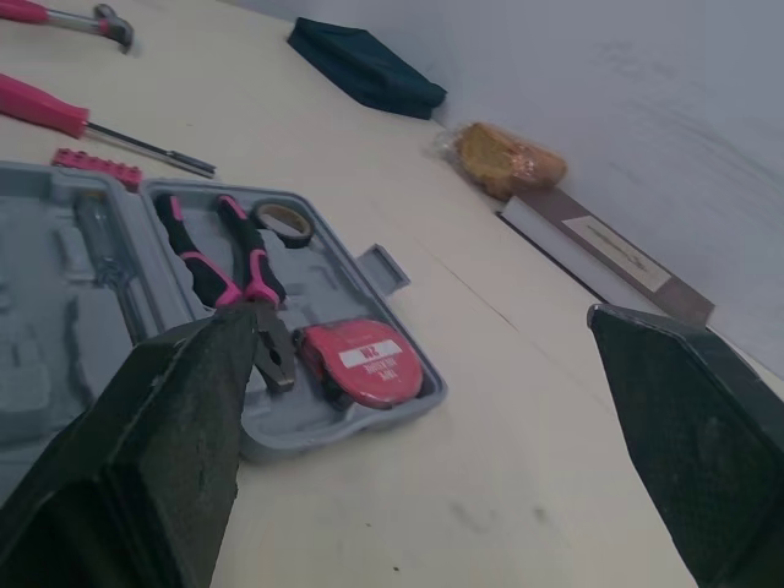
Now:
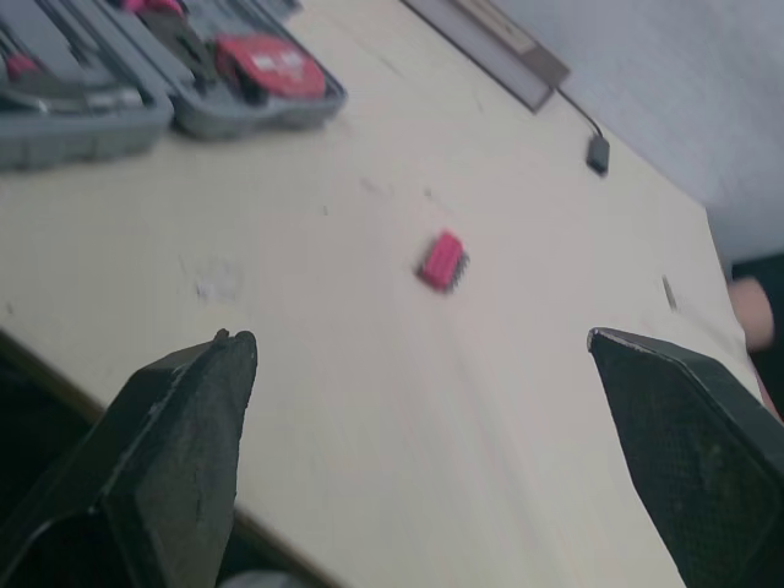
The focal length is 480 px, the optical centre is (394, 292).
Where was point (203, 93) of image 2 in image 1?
[276, 400]
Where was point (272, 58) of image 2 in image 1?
[363, 350]
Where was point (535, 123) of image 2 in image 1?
hidden
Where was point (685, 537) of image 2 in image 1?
on the gripper
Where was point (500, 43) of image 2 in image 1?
[629, 282]
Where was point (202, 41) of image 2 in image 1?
[290, 333]
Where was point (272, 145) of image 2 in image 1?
[347, 461]
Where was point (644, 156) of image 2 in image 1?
out of view
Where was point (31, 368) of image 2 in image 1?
out of view
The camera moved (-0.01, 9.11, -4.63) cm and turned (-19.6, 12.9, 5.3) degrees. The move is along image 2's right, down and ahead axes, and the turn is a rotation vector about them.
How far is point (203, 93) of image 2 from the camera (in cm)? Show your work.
In image 1: (276, 400)
Lens distortion: small
With the camera's turn undone = (276, 400) rotated by (19.6, -12.9, -5.3) degrees = (160, 252)
Parallax in y = 252 - 93 = 159 px
Pixels from centre = 252 - 292 = -40 px
Depth = (focal length * move down - pixels from centre * move ahead) / parallax = (480 * 9.11 - (-40) * (-4.63)) / 159 = (4372.8 - 185.2) / 159 = 4187.6 / 159 = 26.3 cm
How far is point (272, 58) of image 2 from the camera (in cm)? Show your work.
In image 1: (363, 350)
Lens distortion: small
With the camera's turn undone = (363, 350) rotated by (19.6, -12.9, -5.3) degrees = (246, 190)
Parallax in y = 190 - 58 = 132 px
Pixels from centre = 190 - 292 = -102 px
Depth = (focal length * move down - pixels from centre * move ahead) / parallax = (480 * 9.11 - (-102) * (-4.63)) / 132 = (4372.8 - 472.26) / 132 = 3900.54 / 132 = 29.5 cm
